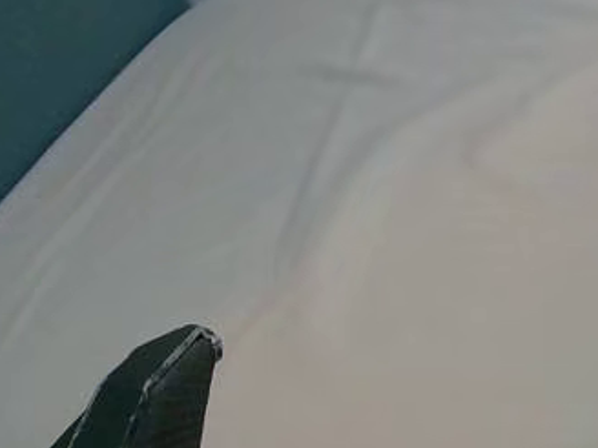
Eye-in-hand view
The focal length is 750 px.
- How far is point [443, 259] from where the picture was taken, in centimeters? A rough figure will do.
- 45 centimeters
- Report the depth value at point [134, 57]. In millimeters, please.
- 961 millimeters
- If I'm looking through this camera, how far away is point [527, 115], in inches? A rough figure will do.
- 21 inches
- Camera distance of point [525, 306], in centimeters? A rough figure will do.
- 39 centimeters
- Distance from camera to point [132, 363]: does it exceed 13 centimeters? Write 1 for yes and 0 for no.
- 0
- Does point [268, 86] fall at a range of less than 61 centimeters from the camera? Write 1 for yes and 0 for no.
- 0
